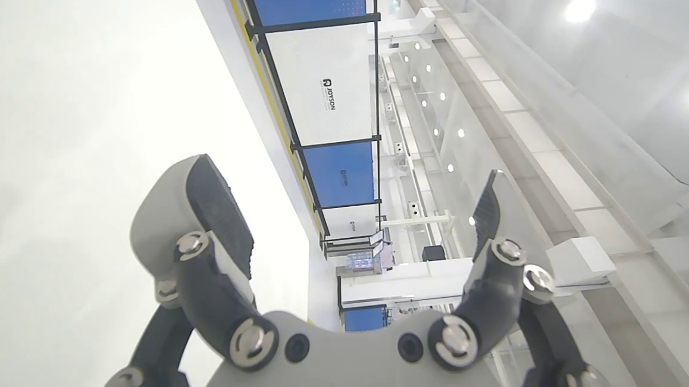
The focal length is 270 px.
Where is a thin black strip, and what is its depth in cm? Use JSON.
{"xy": [367, 18], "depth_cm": 227.4}
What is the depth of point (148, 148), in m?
0.275
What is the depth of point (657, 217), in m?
3.257
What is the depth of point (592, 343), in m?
3.557
